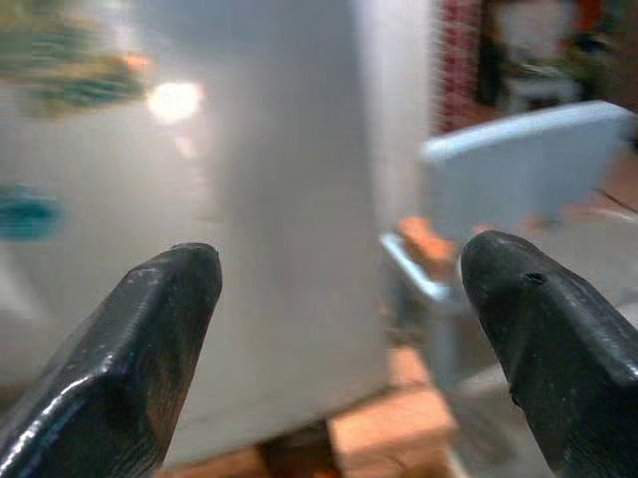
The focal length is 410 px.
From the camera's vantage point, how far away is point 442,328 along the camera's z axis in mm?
864

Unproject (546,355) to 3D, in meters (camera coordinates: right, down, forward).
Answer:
(0.040, 0.020, 0.071)

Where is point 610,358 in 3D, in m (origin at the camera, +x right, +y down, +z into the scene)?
(0.042, 0.017, 0.058)

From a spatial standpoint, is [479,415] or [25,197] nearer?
[25,197]

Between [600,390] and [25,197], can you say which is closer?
[600,390]

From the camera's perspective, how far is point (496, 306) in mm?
86

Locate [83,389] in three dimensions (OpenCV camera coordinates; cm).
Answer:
(-3.3, 2.0, 5.5)

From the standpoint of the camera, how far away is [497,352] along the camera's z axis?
88mm

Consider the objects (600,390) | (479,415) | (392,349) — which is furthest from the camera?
(479,415)

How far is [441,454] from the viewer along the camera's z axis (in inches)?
29.54

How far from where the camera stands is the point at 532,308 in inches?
2.90

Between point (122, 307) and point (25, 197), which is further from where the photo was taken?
point (25, 197)

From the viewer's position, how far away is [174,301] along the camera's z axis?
0.074 m

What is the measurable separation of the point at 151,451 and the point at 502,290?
7.3 centimetres

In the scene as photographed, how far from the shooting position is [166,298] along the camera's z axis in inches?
2.82

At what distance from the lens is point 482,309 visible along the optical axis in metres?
0.093

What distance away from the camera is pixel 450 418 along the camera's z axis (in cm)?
72.2

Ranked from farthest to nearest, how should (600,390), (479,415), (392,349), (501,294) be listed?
(479,415) → (392,349) → (501,294) → (600,390)

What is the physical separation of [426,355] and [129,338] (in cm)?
94.1

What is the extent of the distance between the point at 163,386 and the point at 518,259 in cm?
7.2

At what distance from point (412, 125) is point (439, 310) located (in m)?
0.426

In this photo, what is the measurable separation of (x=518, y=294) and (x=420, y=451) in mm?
767

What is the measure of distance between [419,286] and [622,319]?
83.4 cm
